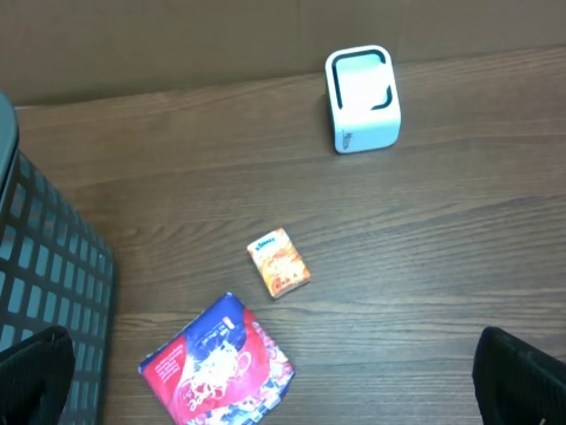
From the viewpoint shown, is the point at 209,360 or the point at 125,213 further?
the point at 125,213

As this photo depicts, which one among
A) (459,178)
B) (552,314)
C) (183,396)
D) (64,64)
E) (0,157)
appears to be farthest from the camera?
(64,64)

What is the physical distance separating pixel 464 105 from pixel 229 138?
35.7cm

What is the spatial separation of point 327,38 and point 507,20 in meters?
0.26

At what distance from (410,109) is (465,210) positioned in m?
0.18

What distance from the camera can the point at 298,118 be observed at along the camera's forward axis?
1.969ft

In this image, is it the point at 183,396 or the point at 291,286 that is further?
the point at 291,286

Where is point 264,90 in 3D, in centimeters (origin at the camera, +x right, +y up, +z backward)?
(-3.1, 20.1, -63.1)

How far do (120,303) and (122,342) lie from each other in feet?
0.17

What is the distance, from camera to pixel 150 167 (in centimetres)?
58.8

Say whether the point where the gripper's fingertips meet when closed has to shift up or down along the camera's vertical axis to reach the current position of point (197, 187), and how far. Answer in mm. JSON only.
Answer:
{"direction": "up", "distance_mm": 72}

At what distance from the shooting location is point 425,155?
0.55 meters

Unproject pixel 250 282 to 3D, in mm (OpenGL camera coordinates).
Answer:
(-42, -91, -497)

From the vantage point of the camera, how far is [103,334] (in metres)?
0.44

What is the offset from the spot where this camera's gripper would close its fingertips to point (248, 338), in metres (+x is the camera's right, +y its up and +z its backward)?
(-0.033, -0.103, -0.320)

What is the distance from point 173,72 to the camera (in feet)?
2.06

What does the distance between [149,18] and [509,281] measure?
595 millimetres

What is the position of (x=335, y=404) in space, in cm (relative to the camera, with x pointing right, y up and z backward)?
(5.9, -21.5, -43.0)

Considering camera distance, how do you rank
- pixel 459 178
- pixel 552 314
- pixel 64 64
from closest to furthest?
1. pixel 552 314
2. pixel 459 178
3. pixel 64 64

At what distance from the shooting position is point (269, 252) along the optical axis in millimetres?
480

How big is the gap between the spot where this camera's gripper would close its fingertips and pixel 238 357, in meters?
0.33

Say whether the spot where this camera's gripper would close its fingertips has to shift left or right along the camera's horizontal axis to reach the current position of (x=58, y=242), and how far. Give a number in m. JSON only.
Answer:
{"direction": "left", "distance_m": 0.209}

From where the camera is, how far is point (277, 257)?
476mm

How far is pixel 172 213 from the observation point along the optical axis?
551mm

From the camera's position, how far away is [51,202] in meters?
0.35

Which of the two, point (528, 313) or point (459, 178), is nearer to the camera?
point (528, 313)

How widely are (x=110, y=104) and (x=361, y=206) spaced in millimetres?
460
